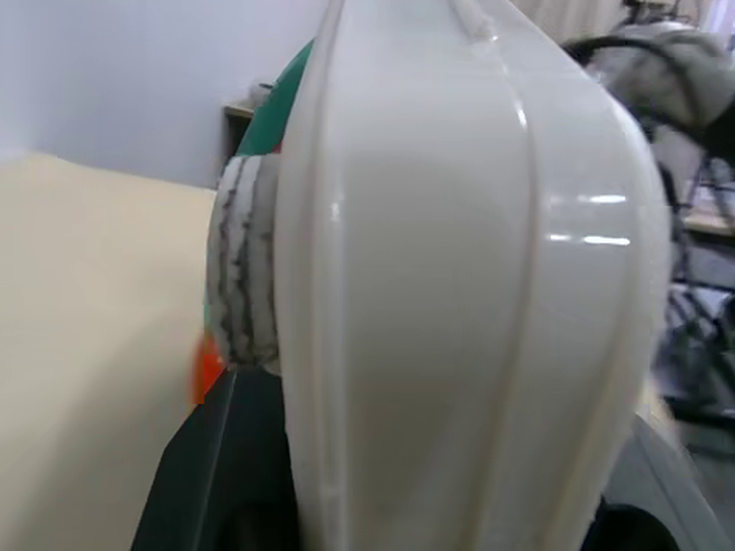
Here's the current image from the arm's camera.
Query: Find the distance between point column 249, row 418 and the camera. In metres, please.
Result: 0.07 m
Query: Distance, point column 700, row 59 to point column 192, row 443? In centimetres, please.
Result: 37 cm
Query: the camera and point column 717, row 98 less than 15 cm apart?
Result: no
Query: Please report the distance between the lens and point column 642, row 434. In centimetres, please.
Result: 7 cm
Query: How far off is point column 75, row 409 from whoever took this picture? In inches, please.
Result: 13 in
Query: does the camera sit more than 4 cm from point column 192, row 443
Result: yes
